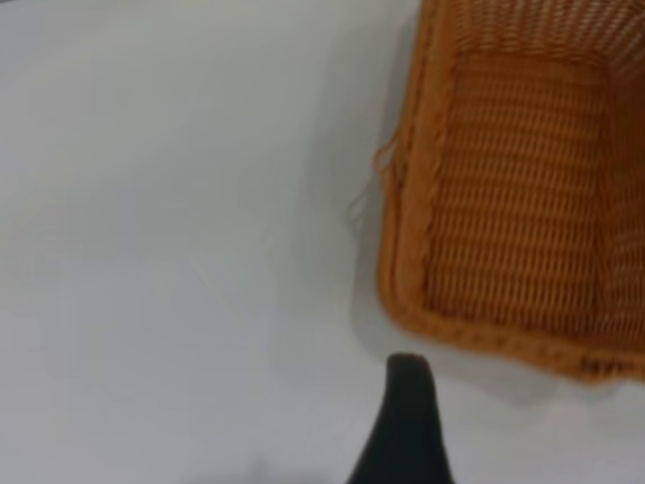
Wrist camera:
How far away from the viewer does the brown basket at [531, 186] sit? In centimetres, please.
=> 52.2 centimetres
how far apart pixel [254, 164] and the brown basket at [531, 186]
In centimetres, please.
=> 21.5 centimetres
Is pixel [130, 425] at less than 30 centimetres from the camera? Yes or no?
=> No
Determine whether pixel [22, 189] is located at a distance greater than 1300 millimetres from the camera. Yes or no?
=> No
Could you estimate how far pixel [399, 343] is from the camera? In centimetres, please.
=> 48.8 centimetres
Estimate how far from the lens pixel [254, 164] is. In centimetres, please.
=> 53.9 centimetres
